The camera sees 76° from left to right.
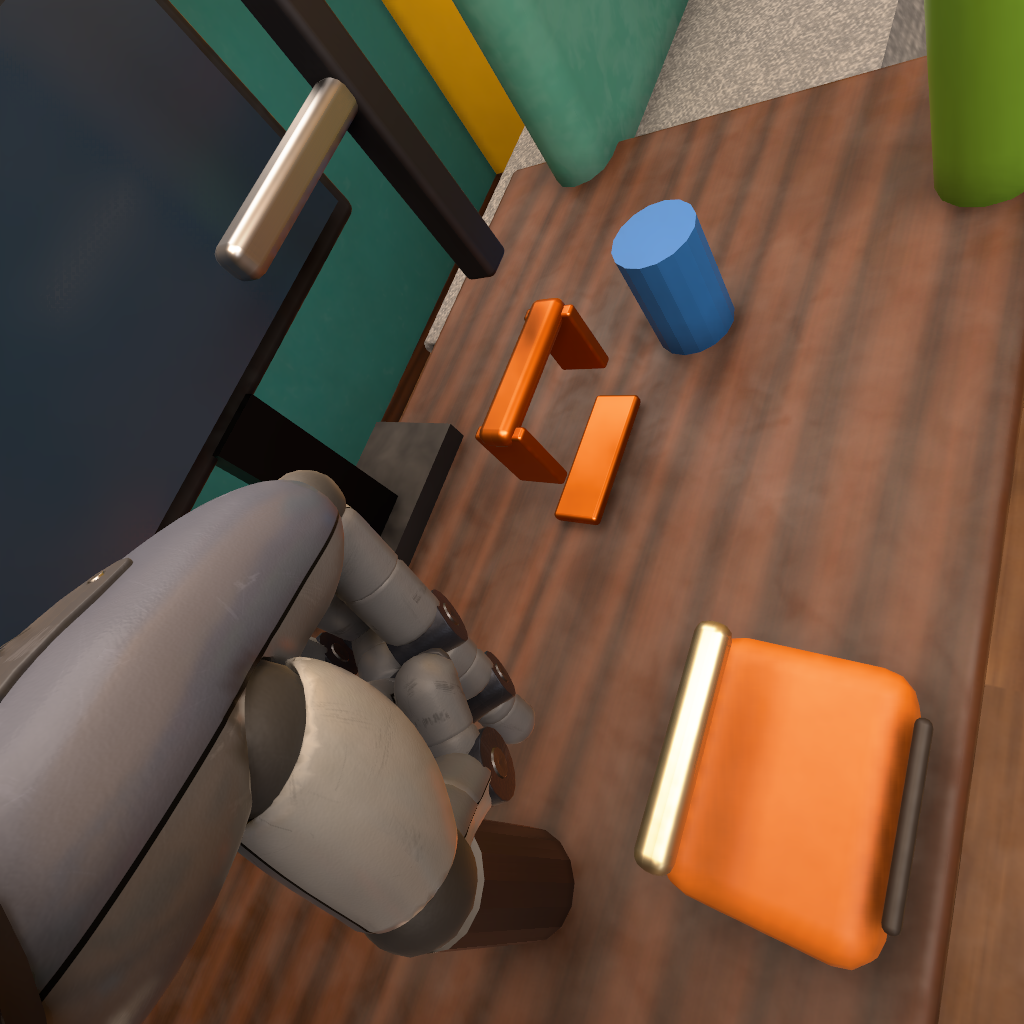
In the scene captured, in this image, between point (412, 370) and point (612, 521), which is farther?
point (412, 370)

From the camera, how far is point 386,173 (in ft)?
1.465

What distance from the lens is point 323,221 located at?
0.571m

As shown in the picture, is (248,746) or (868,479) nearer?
(248,746)

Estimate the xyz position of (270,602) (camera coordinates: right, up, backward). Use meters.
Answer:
(-0.037, -0.014, -0.101)

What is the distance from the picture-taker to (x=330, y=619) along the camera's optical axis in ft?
0.545

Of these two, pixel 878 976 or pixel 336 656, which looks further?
pixel 878 976

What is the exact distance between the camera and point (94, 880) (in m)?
0.063

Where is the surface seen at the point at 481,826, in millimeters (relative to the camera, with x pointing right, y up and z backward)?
(-19, -192, -398)

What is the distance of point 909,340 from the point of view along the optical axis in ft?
1.611

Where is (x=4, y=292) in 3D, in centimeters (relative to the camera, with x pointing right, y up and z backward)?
(-31.3, 13.5, -40.2)

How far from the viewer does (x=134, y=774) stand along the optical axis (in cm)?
7.0

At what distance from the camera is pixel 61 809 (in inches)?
2.55

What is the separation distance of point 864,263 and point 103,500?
2.029 feet

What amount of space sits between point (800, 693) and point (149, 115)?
567 millimetres

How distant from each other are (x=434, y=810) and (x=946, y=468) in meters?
0.457

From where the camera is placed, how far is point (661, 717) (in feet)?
1.524

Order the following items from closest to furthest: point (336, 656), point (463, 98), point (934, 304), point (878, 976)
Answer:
1. point (336, 656)
2. point (878, 976)
3. point (934, 304)
4. point (463, 98)

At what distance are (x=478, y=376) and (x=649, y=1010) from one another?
0.589 meters

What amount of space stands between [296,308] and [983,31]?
1.743 feet

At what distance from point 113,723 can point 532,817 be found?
0.461 metres

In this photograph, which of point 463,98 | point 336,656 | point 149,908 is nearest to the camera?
point 149,908

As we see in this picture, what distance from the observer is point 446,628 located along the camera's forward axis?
158 millimetres
